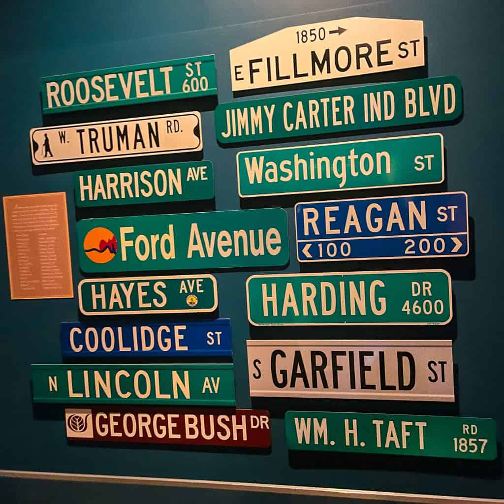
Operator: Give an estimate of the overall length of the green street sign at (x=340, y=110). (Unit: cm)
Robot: Somewhere around 104 centimetres.
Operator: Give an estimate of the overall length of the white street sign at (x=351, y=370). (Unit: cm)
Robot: Somewhere around 88 centimetres.
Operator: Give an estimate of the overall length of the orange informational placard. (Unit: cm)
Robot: Somewhere around 48 centimetres.
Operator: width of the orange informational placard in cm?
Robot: I'd say 28 centimetres.
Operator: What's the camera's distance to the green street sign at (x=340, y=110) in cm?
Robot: That's 308 centimetres.
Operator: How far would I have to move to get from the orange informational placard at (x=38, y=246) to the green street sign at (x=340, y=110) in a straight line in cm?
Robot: Just about 150 centimetres.
